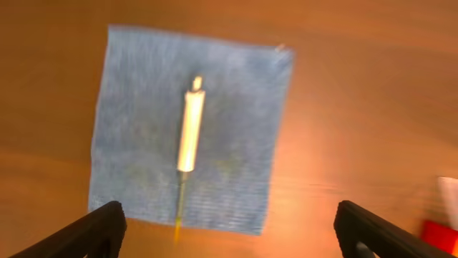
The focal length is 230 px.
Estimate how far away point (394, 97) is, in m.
0.392
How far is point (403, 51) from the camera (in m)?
0.390
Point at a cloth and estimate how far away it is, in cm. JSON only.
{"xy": [156, 59], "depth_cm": 37.4}
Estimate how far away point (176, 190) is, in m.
0.381
